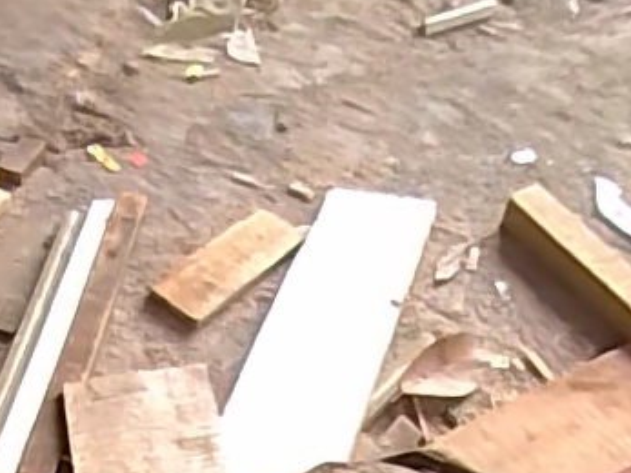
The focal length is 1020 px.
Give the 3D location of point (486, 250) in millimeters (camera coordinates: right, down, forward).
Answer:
(179, 15, 1108)

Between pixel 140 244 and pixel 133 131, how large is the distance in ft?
0.647

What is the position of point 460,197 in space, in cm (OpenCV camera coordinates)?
(16.0, -4.4, 117.1)

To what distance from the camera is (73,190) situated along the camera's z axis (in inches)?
44.14

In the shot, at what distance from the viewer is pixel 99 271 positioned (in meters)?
1.003

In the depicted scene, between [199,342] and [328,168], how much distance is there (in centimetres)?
29.6

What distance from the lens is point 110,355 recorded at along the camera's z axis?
0.959 meters

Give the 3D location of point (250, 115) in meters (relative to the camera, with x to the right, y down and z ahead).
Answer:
(-0.082, -0.147, 1.242)

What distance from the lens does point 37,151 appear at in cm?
115.6

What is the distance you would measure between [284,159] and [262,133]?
0.056m

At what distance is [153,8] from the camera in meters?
1.384

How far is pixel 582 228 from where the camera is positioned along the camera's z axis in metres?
1.106

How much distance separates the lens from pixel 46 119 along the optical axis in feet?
3.934

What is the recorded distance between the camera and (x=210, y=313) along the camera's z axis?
100.4 cm

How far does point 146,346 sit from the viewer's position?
972 millimetres
